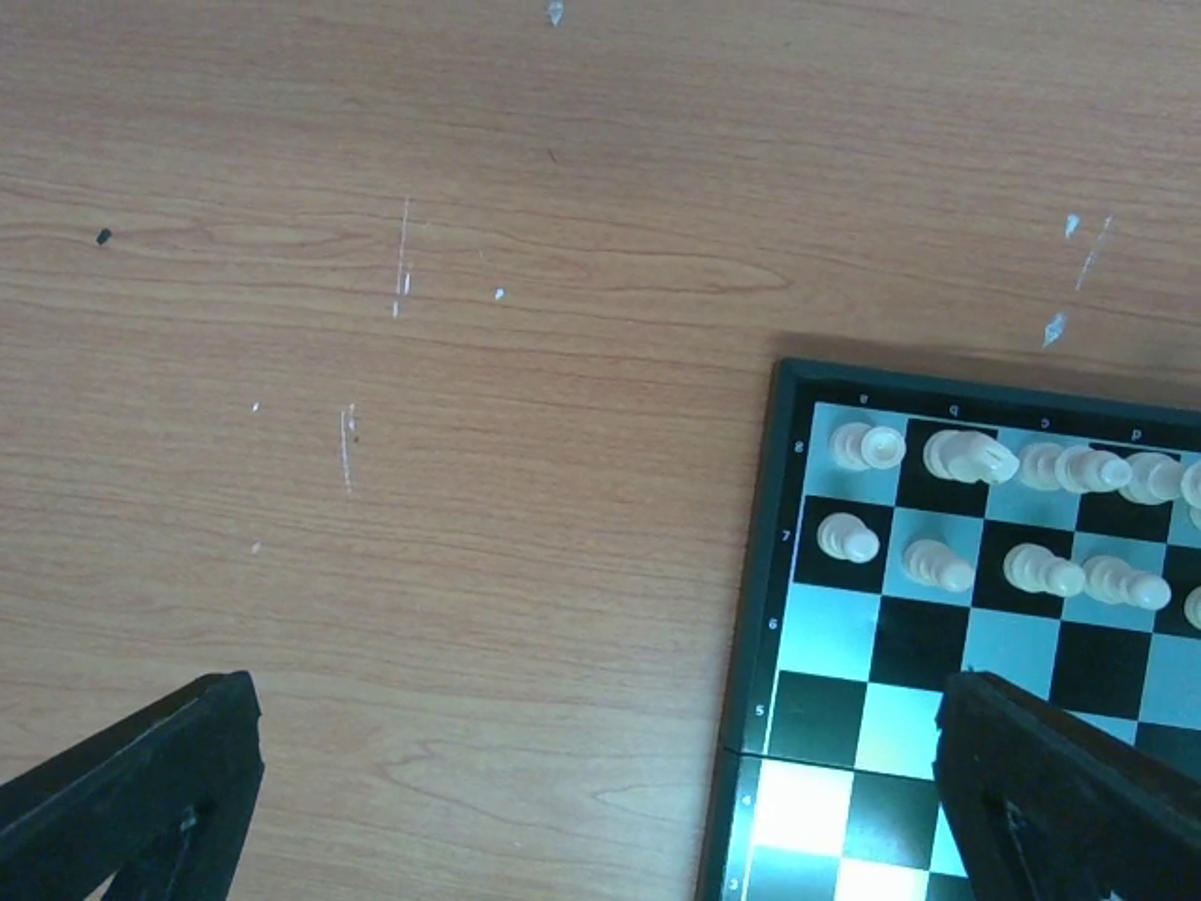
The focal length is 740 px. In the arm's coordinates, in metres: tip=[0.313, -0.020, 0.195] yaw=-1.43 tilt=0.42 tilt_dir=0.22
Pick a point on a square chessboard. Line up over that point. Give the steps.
Square chessboard: at (822, 806)
Where the gripper would land: (617, 541)
Error right in the image ≈ 0.074 m
Error up in the image ≈ -0.093 m
Image right, in the arm's axes = (cos(yaw), sin(yaw)) = (cos(-1.43), sin(-1.43)) = (0.140, -0.990)
Image up, in the arm's axes = (-sin(yaw), cos(yaw)) = (0.990, 0.140)
Move = error right × image right + error up × image up = 0.074 × (0.140, -0.990) + (-0.093) × (0.990, 0.140) = (-0.082, -0.086) m
Target = tip + move = (0.313, -0.020) + (-0.082, -0.086) = (0.231, -0.106) m
Length of the move = √((-0.082)² + (-0.086)²) = 0.119 m
Lined up already (within 0.02 m)? 0.119 ≥ 0.02, so no
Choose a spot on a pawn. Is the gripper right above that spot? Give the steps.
Pawn: at (845, 535)
Where the gripper would land: (617, 541)
Error right in the image ≈ 0.077 m
Error up in the image ≈ 0.005 m
Image right, in the arm's axes = (cos(yaw), sin(yaw)) = (cos(-1.43), sin(-1.43)) = (0.140, -0.990)
Image up, in the arm's axes = (-sin(yaw), cos(yaw)) = (0.990, 0.140)
Move = error right × image right + error up × image up = 0.077 × (0.140, -0.990) + 0.005 × (0.990, 0.140) = (0.016, -0.076) m
Target = tip + move = (0.313, -0.020) + (0.016, -0.076) = (0.329, -0.096) m
Length of the move = √(0.016² + (-0.076)²) = 0.078 m
Lined up (within 0.02 m)? 0.078 ≥ 0.02, so no
